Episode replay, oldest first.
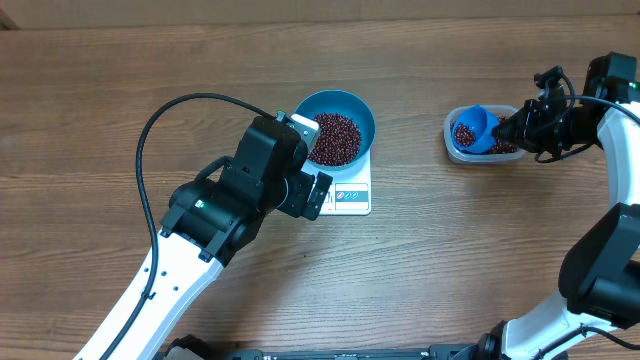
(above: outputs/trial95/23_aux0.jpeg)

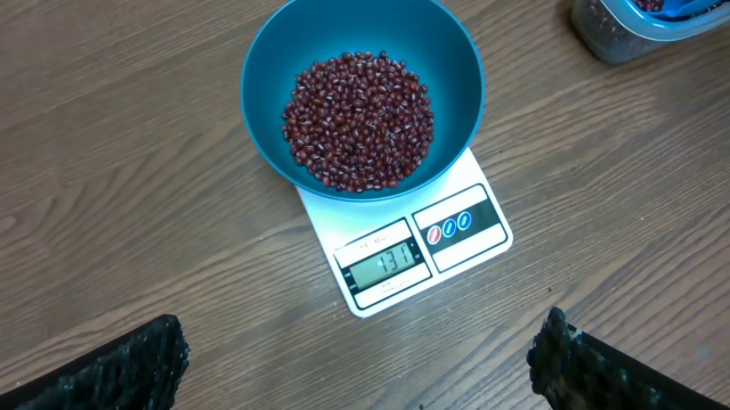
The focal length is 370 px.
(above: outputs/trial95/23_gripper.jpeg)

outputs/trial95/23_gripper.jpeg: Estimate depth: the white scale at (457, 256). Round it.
approx. 31 cm
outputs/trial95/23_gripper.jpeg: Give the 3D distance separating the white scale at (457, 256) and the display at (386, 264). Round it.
approx. 6 cm
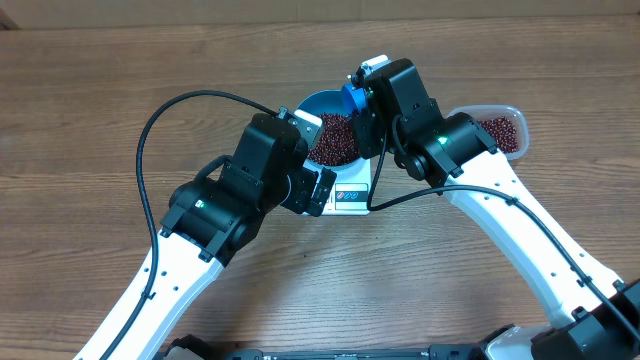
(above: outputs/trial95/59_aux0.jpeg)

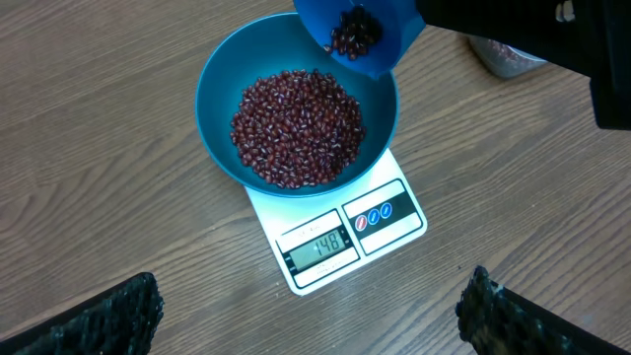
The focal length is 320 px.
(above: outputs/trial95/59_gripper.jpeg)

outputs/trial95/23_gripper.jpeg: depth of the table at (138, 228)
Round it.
approx. 34 cm
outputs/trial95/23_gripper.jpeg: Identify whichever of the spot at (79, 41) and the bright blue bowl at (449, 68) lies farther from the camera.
the spot at (79, 41)
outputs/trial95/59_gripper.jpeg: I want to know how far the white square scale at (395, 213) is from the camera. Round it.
approx. 33 cm
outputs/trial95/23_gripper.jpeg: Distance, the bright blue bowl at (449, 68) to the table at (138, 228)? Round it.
approx. 31 cm
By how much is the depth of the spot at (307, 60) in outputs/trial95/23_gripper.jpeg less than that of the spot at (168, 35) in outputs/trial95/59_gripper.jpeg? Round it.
9 cm
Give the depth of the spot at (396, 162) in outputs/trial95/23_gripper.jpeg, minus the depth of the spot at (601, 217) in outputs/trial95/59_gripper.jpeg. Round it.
-5 cm
